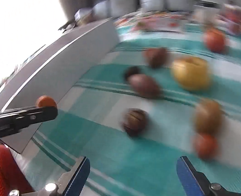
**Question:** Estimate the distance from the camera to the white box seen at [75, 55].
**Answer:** Approximately 14.3 inches

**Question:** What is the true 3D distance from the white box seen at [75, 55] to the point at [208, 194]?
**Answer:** Approximately 15.4 inches

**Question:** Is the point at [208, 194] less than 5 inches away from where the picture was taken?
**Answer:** Yes

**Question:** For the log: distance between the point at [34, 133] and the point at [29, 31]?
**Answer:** Approximately 69.0 inches

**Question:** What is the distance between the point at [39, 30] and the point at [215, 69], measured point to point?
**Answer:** Approximately 76.4 inches

